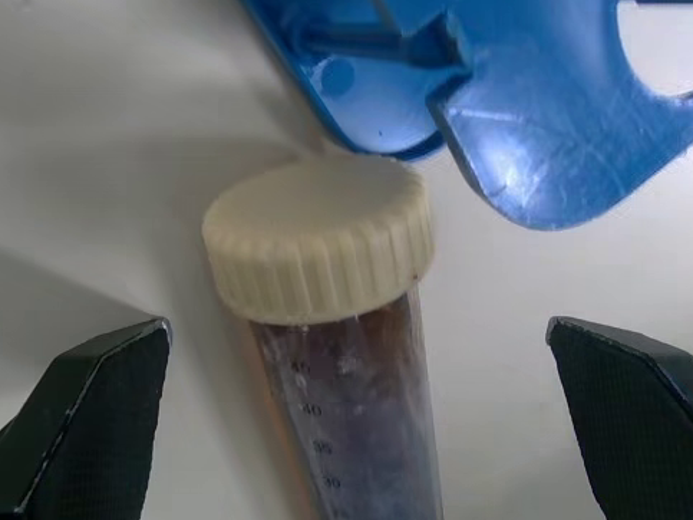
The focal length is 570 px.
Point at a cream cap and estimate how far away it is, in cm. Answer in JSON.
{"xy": [322, 236], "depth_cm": 8.2}
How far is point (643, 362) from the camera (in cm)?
7.4
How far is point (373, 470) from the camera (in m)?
0.103
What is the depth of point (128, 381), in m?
0.083
